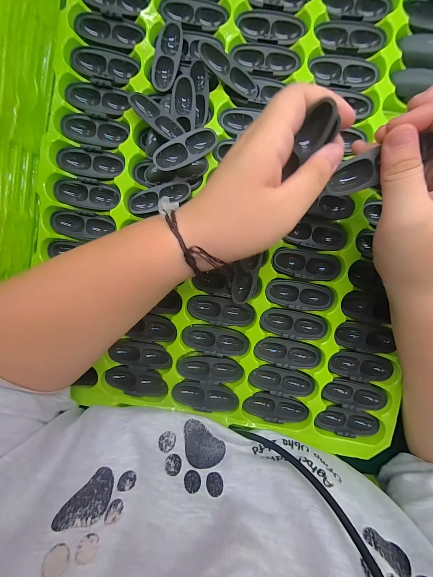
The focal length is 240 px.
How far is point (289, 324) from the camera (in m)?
0.244
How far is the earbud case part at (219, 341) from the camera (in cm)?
25.6
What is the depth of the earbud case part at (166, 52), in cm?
22.7
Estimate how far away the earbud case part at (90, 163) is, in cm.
23.8
